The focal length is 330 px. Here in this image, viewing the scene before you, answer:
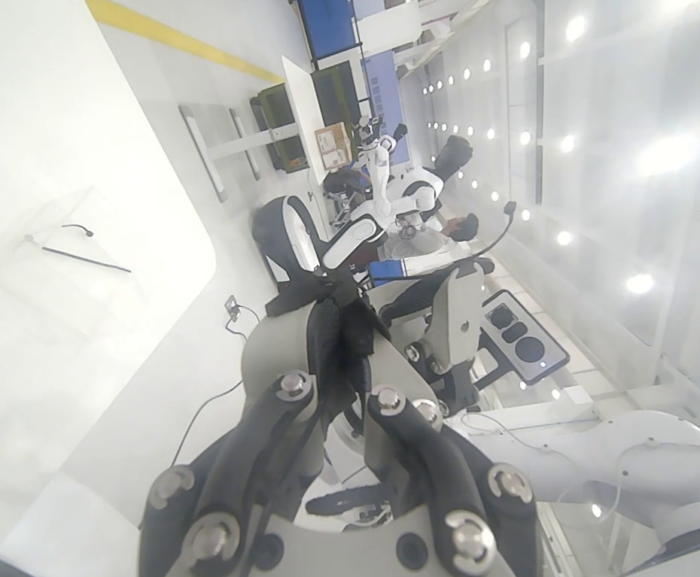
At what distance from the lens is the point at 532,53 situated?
511.0cm

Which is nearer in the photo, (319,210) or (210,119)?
(210,119)

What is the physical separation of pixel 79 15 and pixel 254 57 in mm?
3372

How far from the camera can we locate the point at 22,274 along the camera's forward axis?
253 mm

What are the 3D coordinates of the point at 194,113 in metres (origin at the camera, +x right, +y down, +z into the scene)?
(-0.861, -0.951, 1.935)

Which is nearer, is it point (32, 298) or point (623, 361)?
point (32, 298)

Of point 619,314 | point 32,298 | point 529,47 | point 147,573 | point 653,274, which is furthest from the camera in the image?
point 529,47

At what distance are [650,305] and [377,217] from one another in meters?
3.757

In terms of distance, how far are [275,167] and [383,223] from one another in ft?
4.703

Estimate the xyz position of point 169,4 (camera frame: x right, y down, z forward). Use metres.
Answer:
(-0.991, -1.541, 1.966)

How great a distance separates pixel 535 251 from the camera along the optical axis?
5.779 m

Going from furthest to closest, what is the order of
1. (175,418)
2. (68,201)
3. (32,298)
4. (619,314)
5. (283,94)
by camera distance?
(619,314), (283,94), (175,418), (68,201), (32,298)

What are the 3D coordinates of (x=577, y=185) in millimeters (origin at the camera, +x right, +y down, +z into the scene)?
(3034, -1343, 4611)

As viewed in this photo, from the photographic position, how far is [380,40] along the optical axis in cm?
565.0

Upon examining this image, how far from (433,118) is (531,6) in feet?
6.371

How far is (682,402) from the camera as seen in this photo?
3546 millimetres

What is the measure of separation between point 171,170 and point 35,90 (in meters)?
0.168

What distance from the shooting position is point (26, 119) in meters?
0.293

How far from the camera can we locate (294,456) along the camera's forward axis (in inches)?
3.28

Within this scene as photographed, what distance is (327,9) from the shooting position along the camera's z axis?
505.9 cm

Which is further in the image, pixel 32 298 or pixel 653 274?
pixel 653 274

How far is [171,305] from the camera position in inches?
15.77

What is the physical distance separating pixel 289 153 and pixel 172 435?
2385 mm
